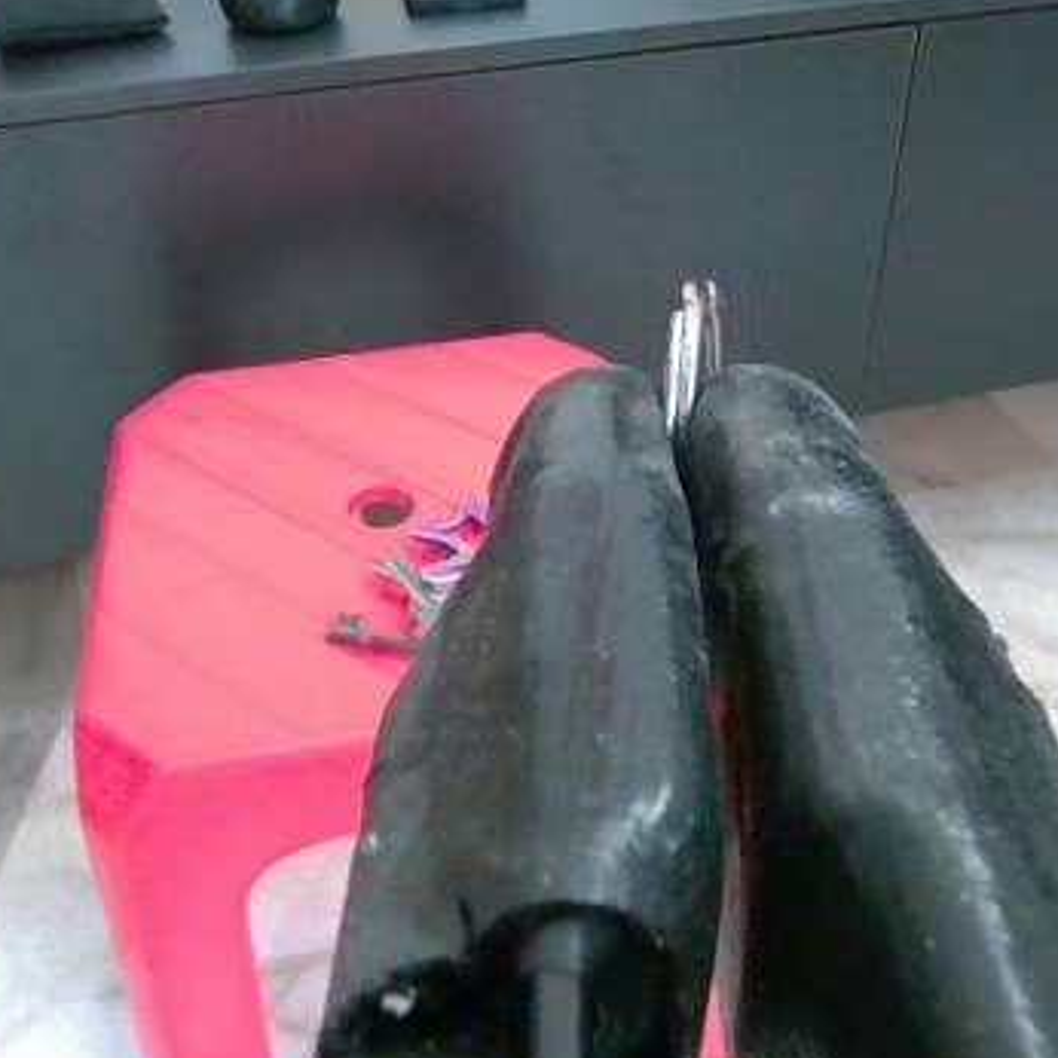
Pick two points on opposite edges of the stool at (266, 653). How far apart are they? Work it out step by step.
Real size ≈ 34.4 cm
Endpoints: (137, 1025), (372, 353)
Size in pixels = √((372 - 137)² + (1025 - 353)²) = 712 px
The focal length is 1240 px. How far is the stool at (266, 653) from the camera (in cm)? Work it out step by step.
Distance = focal length × real size / size in pixels = 1240 × 34.4 / 712 = 59.9 cm
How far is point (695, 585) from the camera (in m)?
0.07
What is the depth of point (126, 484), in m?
0.59
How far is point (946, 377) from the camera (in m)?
0.98
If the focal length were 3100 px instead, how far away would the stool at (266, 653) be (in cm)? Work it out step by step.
Distance = focal length × real size / size in pixels = 3100 × 34.4 / 712 = 149.8 cm
